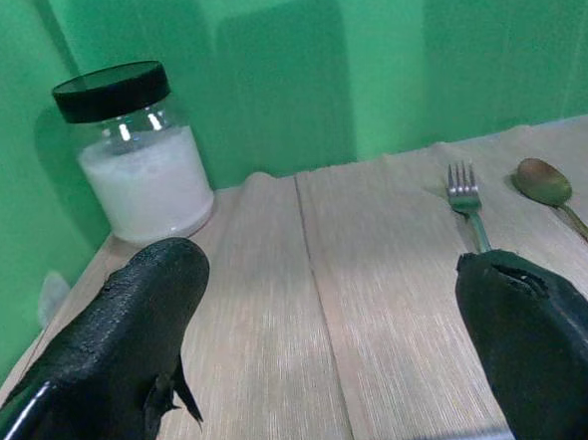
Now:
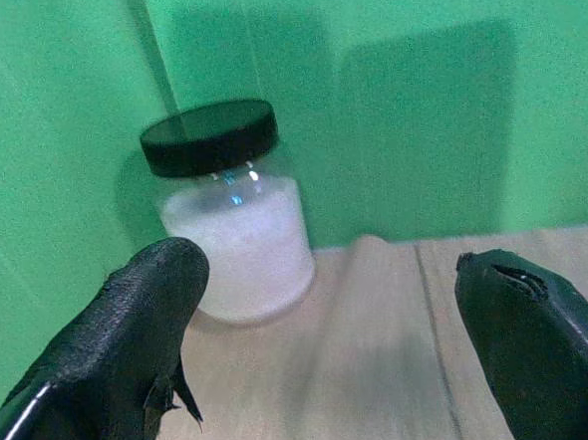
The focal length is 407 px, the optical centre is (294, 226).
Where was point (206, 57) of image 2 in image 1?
[103, 30]
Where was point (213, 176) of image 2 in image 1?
[118, 120]
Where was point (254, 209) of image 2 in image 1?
[157, 148]
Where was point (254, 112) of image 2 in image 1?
[148, 69]
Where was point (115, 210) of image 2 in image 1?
[36, 158]
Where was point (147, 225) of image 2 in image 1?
[66, 173]
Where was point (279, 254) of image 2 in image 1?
[181, 185]
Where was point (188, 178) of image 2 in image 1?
[97, 123]
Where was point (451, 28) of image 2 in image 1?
[294, 2]
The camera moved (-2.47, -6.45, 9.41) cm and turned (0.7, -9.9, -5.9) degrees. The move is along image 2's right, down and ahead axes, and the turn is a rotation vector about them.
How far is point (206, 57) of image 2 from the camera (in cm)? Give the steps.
Same point in image 1: (103, 30)
Lens distortion: small
With the camera's turn undone = (103, 30) rotated by (-0.7, 9.9, 5.9) degrees = (203, 33)
Disparity in y = 33 - 57 = -24 px
Pixels from centre = 33 - 226 = -193 px
Depth = (focal length * move down - pixels from centre * move ahead) / disparity = (407 * (-6.45) - (-193) * 9.41) / (-24) = (-2625.15 - (-1816.13)) / (-24) = -809.02 / (-24) = 33.7 cm
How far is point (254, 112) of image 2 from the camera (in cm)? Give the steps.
Same point in image 1: (148, 69)
Lens distortion: small
With the camera's turn undone = (148, 69) rotated by (-0.7, 9.9, 5.9) degrees = (239, 71)
Disparity in y = 71 - 112 = -41 px
Pixels from centre = 71 - 226 = -155 px
Depth = (focal length * move down - pixels from centre * move ahead) / disparity = (407 * (-6.45) - (-155) * 9.41) / (-41) = (-2625.15 - (-1458.55)) / (-41) = -1166.6 / (-41) = 28.5 cm
